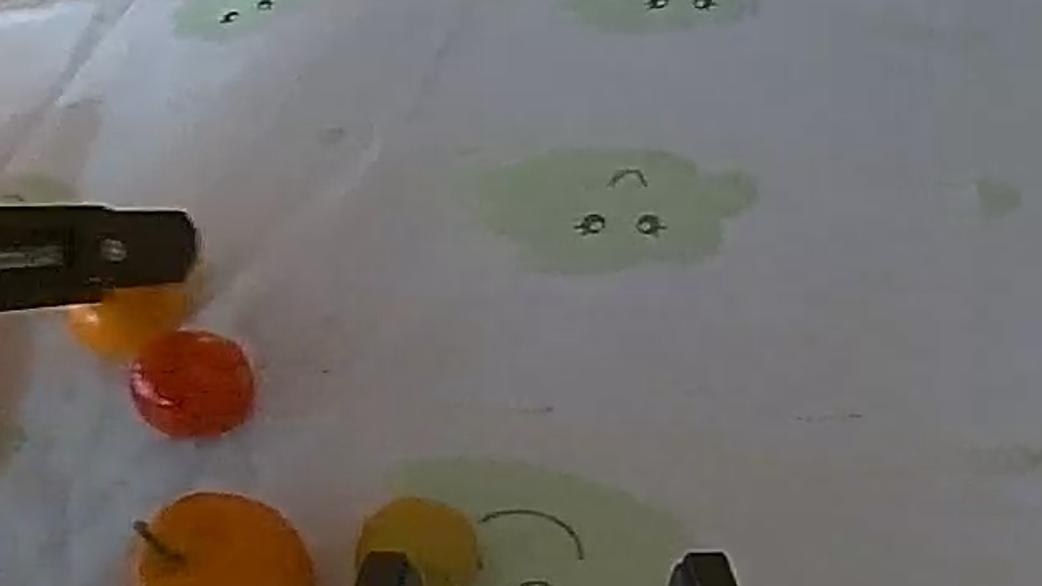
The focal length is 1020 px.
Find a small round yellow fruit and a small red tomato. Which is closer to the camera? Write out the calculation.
Small round yellow fruit: at (449, 532), depth: about 19.9 cm
Small red tomato: at (194, 383), depth: about 23.4 cm
Comparison: 19.9 < 23.4
Closer to the camera: small round yellow fruit
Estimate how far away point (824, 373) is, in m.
0.221
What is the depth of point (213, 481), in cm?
23.6
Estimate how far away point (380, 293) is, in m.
0.264
